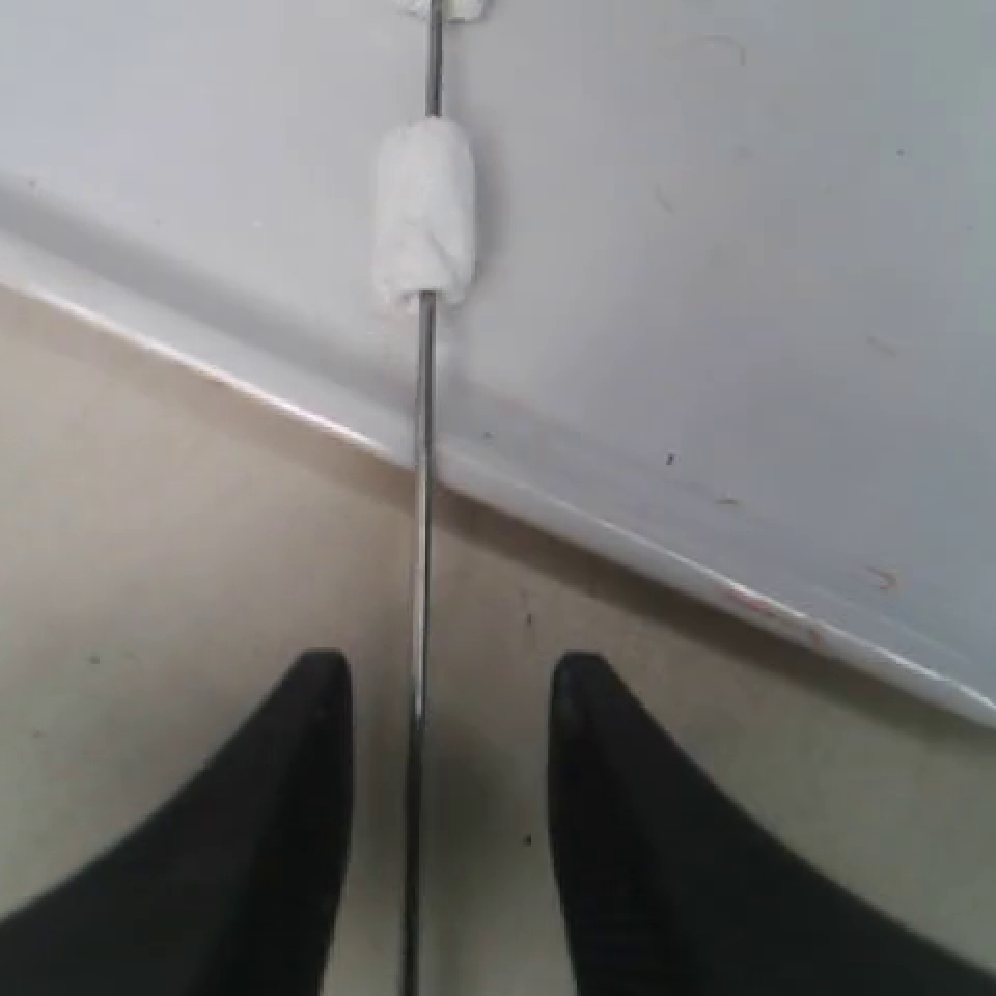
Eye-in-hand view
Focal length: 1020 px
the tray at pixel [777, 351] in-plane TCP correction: 54 millimetres right and 27 millimetres up
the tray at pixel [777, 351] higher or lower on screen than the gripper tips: higher
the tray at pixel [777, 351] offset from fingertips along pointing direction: 65 millimetres
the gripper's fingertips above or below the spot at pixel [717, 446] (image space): below
